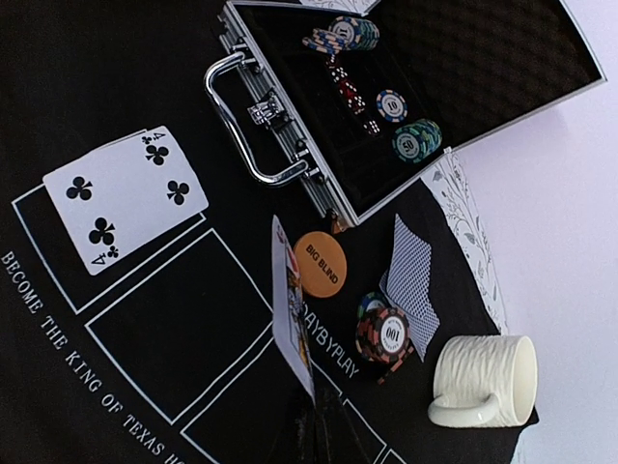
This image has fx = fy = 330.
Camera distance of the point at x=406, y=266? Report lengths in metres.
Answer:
0.297 metres
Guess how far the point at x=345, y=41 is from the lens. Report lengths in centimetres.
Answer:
29.0 centimetres
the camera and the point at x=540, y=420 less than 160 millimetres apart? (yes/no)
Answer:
No
